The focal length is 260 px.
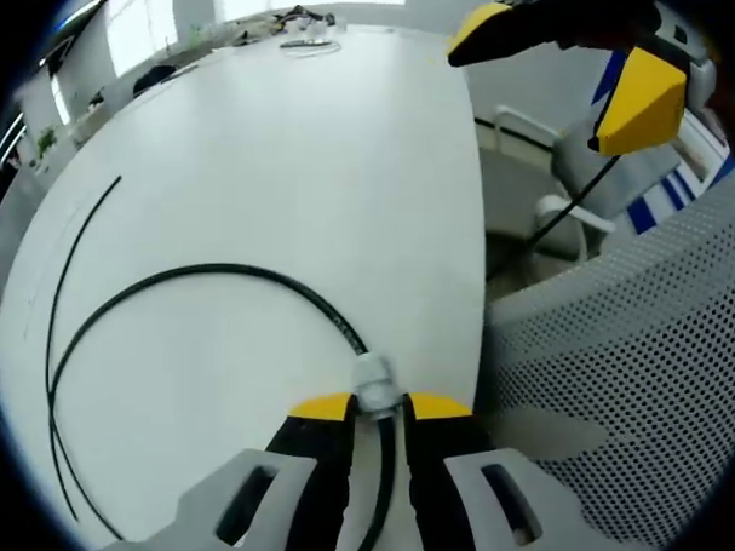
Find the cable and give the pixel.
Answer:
[207, 270]

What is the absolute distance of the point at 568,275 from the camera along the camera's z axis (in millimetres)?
101

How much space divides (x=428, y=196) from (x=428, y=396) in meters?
0.149

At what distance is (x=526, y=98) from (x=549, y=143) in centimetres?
47.5

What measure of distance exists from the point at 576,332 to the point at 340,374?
121 millimetres

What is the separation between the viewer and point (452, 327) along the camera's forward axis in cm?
14.1

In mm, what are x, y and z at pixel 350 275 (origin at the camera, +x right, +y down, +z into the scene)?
(-10, 0, 155)

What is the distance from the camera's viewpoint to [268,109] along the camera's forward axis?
0.891 ft

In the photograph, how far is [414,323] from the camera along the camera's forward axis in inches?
5.58

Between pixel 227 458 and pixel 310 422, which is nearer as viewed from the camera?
pixel 310 422

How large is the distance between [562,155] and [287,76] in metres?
1.009

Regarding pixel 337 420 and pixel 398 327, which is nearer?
pixel 337 420

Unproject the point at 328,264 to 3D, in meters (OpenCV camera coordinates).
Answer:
(-0.024, -0.007, 0.158)

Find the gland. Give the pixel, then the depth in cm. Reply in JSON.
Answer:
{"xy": [377, 383], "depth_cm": 11.4}

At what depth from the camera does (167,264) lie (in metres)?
0.153

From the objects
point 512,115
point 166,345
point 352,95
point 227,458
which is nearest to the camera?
point 227,458

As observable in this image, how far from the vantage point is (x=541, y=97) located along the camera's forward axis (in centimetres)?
123.8

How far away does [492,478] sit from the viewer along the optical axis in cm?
4.5

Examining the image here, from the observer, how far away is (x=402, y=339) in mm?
137
